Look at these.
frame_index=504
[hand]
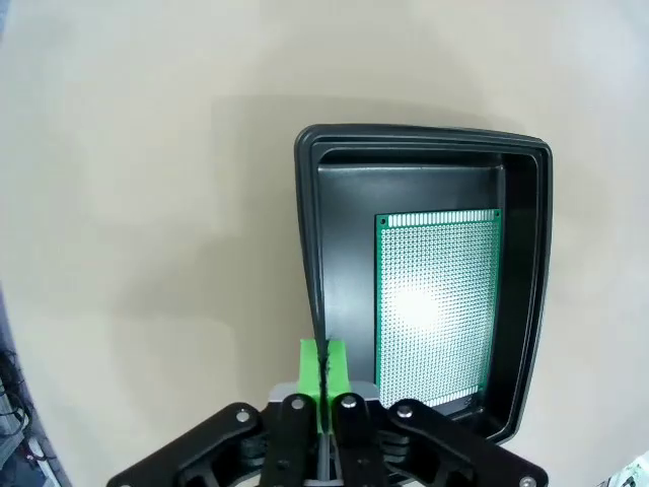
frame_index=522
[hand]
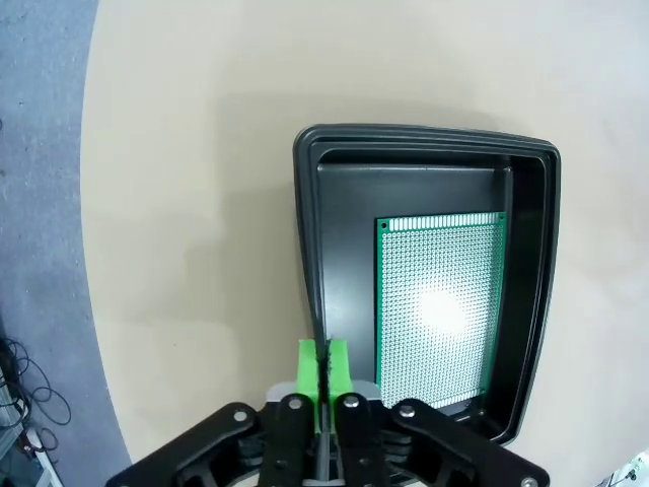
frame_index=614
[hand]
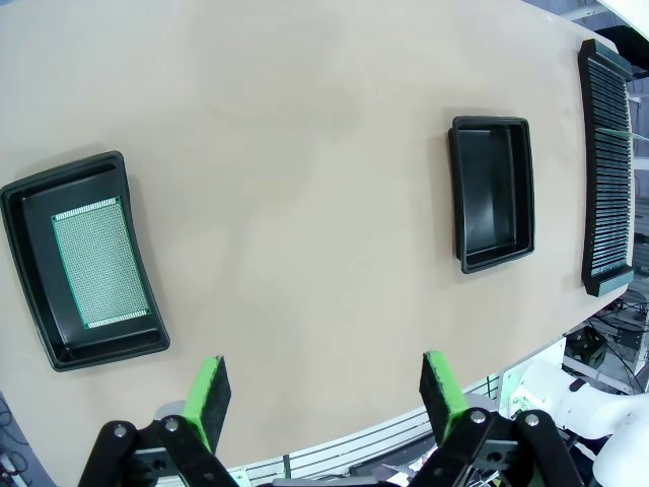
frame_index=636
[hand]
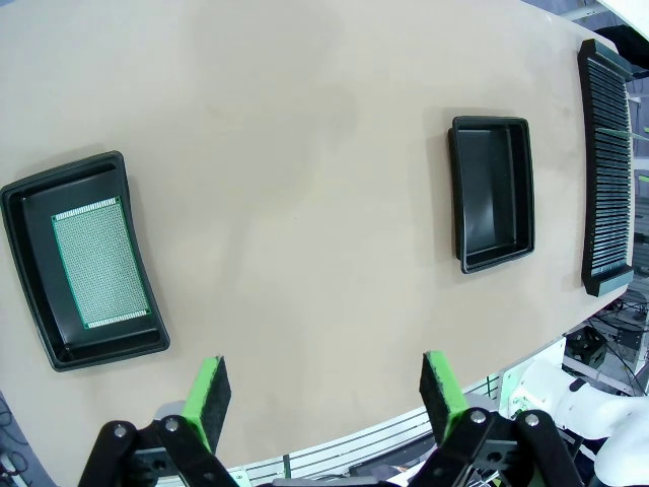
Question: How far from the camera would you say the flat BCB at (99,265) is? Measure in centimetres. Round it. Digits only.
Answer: 31

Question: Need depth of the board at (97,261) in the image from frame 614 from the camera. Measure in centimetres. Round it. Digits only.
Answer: 31

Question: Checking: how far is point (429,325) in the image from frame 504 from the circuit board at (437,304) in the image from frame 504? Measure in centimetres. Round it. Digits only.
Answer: 1

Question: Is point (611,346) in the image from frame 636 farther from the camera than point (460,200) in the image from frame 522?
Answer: yes

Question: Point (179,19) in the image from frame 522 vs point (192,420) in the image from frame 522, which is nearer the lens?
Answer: point (179,19) in the image from frame 522

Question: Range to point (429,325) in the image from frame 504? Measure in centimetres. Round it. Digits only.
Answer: 18

